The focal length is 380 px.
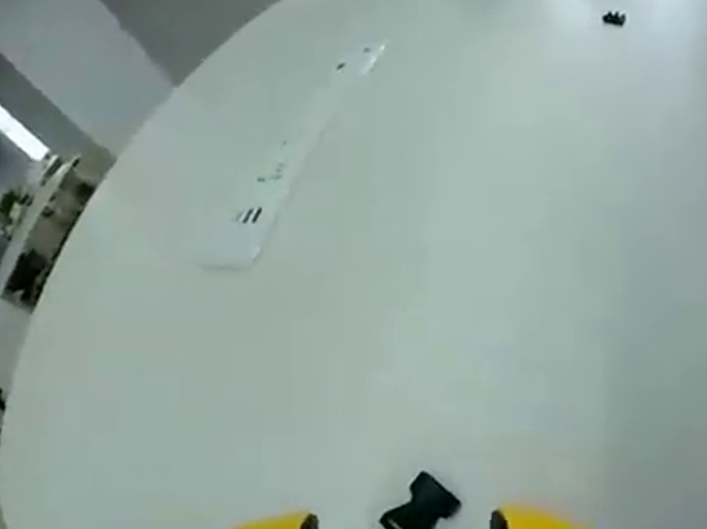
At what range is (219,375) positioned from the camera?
0.21m

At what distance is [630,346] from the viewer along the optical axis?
4.72 inches

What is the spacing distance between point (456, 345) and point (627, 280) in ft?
0.27

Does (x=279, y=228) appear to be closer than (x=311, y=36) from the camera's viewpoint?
Yes

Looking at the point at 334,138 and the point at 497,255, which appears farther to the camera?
the point at 334,138

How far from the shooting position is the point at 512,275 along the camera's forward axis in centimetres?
16.1

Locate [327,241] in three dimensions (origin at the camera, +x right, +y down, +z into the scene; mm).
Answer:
(-15, -14, 224)

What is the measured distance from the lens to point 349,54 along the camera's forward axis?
38.3 cm

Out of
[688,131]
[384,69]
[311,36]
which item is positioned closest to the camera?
[688,131]

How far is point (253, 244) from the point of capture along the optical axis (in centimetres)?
25.6

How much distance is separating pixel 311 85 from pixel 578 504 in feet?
1.34

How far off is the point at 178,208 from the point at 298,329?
0.23 m

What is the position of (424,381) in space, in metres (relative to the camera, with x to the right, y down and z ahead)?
(0.030, 0.049, 0.153)

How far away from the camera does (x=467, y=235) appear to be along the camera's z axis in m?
0.18

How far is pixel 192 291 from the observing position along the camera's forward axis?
264mm

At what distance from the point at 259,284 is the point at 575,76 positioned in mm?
266

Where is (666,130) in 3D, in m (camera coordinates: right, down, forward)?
(0.185, -0.097, 0.165)

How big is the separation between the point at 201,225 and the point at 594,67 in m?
0.34

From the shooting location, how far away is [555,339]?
0.14 m

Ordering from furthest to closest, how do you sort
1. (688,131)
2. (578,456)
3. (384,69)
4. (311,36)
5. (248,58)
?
(248,58) → (311,36) → (384,69) → (688,131) → (578,456)

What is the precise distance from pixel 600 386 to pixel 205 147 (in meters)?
0.44

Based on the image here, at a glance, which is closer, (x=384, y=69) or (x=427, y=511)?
(x=427, y=511)

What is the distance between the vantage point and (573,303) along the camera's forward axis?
14.1 cm
